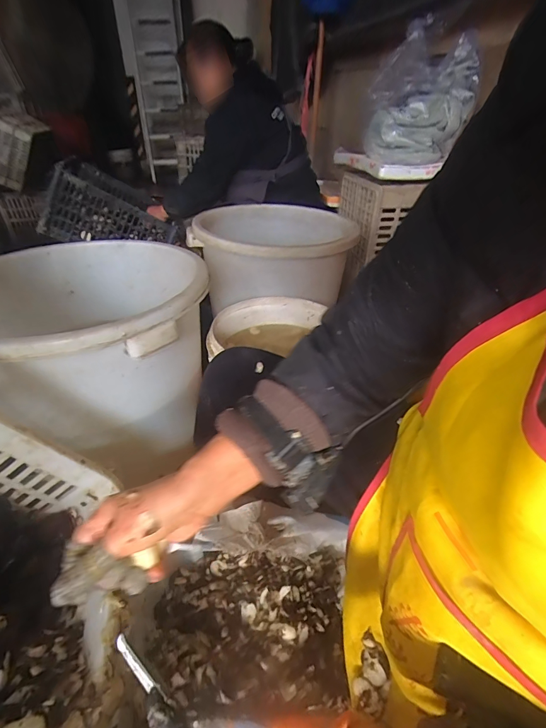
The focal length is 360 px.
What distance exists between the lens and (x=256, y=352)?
0.519m

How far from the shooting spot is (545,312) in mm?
160

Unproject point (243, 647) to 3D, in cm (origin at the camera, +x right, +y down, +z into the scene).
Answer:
(-4.3, 40.3, 51.5)

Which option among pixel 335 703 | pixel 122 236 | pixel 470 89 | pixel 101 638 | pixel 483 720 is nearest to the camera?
pixel 483 720

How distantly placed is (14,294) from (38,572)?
0.585 meters

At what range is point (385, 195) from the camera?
1147 millimetres

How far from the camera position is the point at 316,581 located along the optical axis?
618 millimetres

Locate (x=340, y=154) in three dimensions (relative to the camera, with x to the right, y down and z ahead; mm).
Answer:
(253, -788, 1366)

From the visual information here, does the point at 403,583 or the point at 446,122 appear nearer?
the point at 403,583

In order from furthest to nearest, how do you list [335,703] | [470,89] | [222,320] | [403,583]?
[470,89], [222,320], [335,703], [403,583]

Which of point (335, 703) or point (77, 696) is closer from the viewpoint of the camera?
point (77, 696)

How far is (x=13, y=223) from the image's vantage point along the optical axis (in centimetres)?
229.9

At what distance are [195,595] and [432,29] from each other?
1.575 m

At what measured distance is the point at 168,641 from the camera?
499mm

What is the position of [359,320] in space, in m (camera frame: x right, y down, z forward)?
(0.073, -0.037, 0.308)

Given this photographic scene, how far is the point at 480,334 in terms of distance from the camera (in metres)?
0.188

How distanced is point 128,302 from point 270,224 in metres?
0.515

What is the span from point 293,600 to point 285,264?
711mm

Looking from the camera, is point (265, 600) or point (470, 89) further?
point (470, 89)

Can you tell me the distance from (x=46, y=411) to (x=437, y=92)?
1.321m

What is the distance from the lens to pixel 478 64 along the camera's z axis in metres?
1.048

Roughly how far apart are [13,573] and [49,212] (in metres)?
1.317

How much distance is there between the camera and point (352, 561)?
44.2 cm
